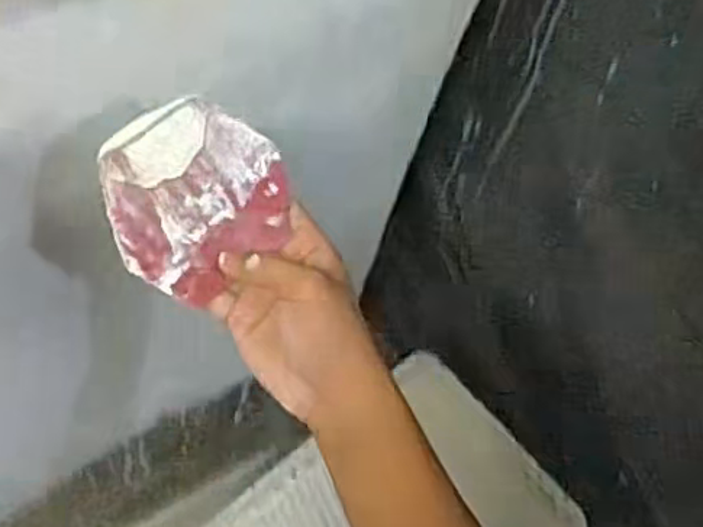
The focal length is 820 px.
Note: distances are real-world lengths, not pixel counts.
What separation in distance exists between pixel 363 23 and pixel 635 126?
0.24m

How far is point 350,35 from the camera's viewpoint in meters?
0.56

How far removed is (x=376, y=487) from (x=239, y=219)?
0.16m

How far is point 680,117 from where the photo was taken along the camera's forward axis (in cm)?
60.5

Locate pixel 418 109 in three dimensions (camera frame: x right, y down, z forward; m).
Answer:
(0.058, -0.133, 0.705)

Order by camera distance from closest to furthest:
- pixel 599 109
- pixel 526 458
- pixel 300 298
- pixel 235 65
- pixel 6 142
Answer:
pixel 300 298
pixel 6 142
pixel 235 65
pixel 599 109
pixel 526 458

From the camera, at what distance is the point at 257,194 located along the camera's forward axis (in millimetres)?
459

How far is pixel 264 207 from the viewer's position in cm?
46.3

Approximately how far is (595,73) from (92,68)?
0.40 meters

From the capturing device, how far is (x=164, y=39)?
47.1cm

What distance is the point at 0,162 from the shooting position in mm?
475

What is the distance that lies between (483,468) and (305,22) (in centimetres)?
59.1

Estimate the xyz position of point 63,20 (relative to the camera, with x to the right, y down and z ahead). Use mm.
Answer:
(-148, -125, 426)

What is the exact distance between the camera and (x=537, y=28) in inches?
26.77

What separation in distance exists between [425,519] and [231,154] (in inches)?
8.54

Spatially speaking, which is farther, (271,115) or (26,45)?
(271,115)

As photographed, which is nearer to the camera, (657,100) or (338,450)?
(338,450)

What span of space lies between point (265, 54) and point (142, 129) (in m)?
0.14

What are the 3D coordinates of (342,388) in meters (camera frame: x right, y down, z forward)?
(-0.004, 0.065, 0.425)

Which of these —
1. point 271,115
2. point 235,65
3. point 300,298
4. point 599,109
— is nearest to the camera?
point 300,298

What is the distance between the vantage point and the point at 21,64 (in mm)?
433

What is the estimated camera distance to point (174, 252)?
0.44 metres

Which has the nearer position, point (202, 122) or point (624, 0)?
point (202, 122)
